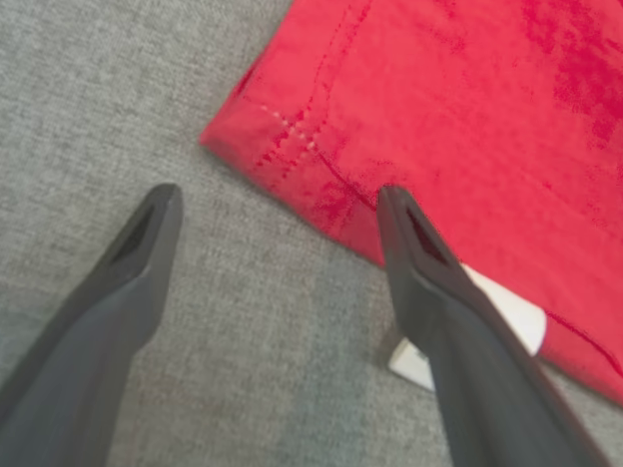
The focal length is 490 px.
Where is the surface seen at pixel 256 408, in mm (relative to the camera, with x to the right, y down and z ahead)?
(-11, 35, 102)

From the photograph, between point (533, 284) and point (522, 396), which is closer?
point (522, 396)

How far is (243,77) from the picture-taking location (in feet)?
0.350

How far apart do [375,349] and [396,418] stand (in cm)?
1.5

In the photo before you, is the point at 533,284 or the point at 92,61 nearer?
the point at 92,61

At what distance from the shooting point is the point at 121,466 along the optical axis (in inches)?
3.62

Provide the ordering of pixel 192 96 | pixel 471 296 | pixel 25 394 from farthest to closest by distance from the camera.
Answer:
pixel 192 96, pixel 471 296, pixel 25 394

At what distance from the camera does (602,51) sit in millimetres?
143

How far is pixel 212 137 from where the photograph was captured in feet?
0.332

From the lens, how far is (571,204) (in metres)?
0.139

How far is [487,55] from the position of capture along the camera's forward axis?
137 mm

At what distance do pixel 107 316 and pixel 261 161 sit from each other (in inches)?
1.90

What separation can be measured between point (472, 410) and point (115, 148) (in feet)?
0.260

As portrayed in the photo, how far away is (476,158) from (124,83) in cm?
9.0

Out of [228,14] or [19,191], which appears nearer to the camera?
[19,191]

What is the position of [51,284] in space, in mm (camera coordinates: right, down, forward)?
(-49, 10, 90)

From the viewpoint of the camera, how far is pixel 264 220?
10.6 centimetres

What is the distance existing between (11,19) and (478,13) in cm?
12.2

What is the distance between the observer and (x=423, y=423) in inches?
4.53

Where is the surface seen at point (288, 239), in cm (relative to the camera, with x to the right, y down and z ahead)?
(-0.5, 0.1, 10.8)

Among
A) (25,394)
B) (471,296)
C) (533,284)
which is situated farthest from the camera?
(533,284)

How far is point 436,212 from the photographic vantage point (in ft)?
0.406

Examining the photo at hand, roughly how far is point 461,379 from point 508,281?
5.9cm
